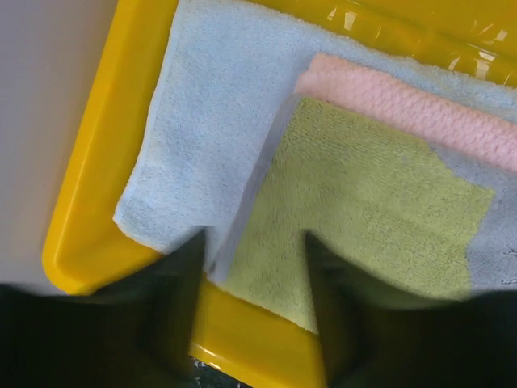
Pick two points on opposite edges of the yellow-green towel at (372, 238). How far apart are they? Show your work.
True span ≈ 12.4 cm
Opposite edges: (257, 192), (470, 277)
Apparent span = sqrt((470 - 257)^2 + (277 - 192)^2) = 229 px
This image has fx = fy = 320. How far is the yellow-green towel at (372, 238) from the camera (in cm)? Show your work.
Distance = focal length * true span / apparent span = 320 * 12.4 / 229 = 17.3 cm
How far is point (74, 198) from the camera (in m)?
0.180
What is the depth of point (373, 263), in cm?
17.3
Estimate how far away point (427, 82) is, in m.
0.176
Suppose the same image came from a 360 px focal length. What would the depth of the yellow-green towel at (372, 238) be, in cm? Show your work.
Distance = focal length * true span / apparent span = 360 * 12.4 / 229 = 19.5 cm
